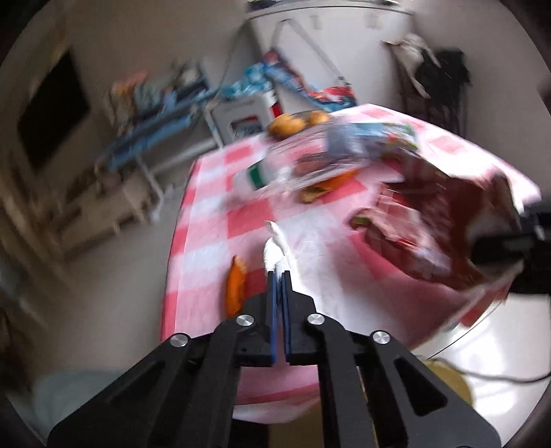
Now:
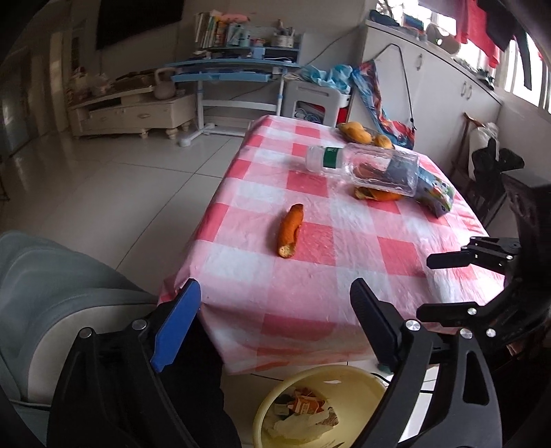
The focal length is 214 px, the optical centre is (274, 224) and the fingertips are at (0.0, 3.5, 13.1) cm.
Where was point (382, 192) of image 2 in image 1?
[332, 179]
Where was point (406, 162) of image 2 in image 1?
[340, 131]
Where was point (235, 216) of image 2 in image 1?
[185, 301]
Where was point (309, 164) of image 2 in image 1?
[242, 194]
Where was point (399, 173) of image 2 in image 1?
[338, 147]
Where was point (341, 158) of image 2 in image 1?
[269, 170]
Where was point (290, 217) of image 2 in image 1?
[229, 278]
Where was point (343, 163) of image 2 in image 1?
[274, 173]
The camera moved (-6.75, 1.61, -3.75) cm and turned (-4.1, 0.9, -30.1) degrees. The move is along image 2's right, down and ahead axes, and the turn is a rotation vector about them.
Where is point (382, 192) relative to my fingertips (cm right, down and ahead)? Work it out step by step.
In image 1: (332, 179)
Lens distortion: too large to triangulate
Depth by eye ~ 27.6 cm
Right of the camera ~ 15.5 cm
Down from the camera ~ -4.5 cm
From the fingertips = (right, down, depth) - fingertips = (15.5, -4.5, 27.6) - (0.0, 3.5, 13.1) = (15.5, -8.0, 14.5) cm
Is that point where the fingertips would close? no
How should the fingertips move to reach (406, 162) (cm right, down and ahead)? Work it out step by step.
In image 1: (340, 131)
Lens distortion: too large to triangulate
Depth by eye ~ 21.7 cm
Right of the camera ~ 16.2 cm
Down from the camera ~ -7.5 cm
From the fingertips = (right, down, depth) - fingertips = (16.2, -7.5, 21.7) - (0.0, 3.5, 13.1) = (16.2, -11.0, 8.6) cm
Is that point where the fingertips would close? no
